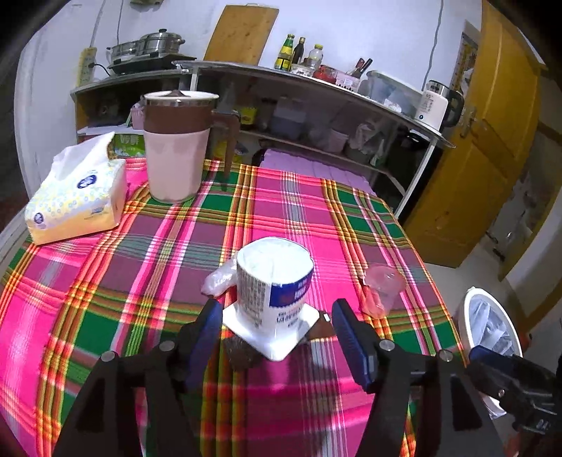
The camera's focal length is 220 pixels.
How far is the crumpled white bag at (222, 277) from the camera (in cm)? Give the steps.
Real size ≈ 1.8 cm
Edges: (216, 269), (229, 287)
Size in pixels = √((229 − 216)² + (287 − 269)²) = 22 px
Distance = focal length × real size / size in pixels = 220 × 1.8 / 22 = 18.0 cm
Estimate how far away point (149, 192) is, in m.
0.26
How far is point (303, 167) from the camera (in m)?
0.94
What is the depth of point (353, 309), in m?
0.20
